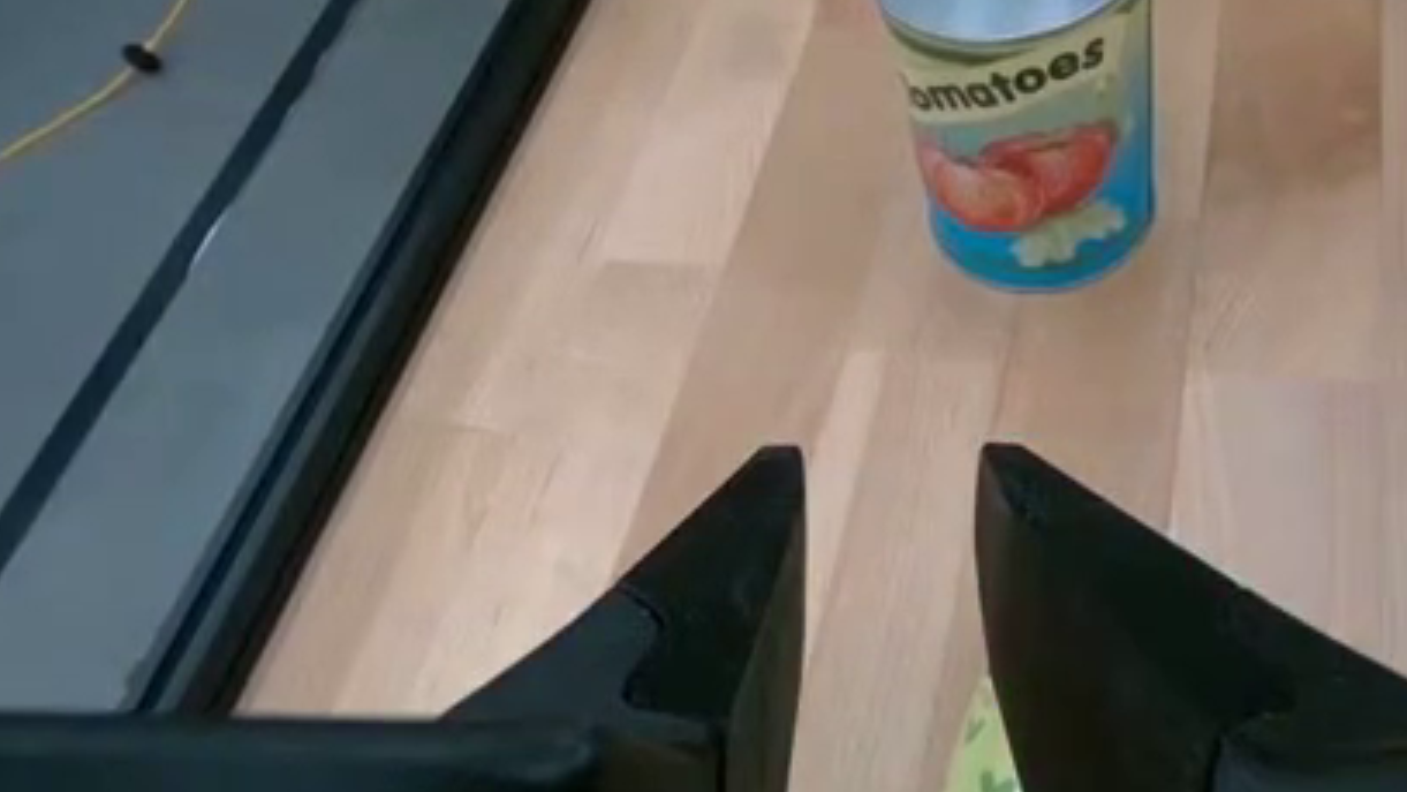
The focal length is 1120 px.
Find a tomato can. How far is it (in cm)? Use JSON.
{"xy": [1021, 74], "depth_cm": 25.7}
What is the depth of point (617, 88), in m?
0.426
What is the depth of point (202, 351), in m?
1.659
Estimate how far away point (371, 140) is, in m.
1.834
